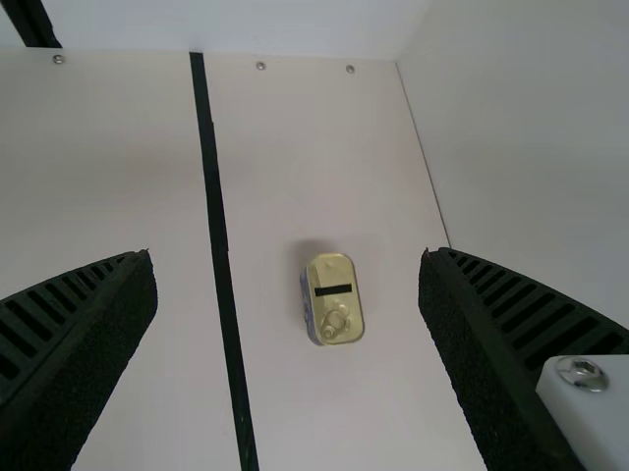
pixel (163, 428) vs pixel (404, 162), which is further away pixel (404, 162)
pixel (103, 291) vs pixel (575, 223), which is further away pixel (575, 223)
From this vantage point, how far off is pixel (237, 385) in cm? 41.4 centimetres
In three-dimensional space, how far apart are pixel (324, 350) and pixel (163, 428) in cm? 18.6 centimetres
